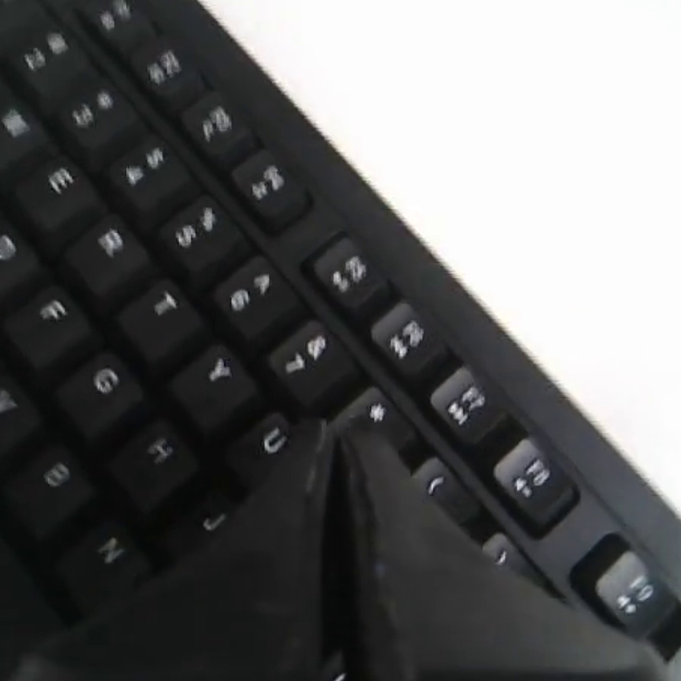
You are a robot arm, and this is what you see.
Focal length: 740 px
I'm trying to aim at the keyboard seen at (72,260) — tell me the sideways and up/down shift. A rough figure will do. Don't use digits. two inches left, one inch up
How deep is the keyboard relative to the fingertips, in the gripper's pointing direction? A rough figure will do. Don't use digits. two inches
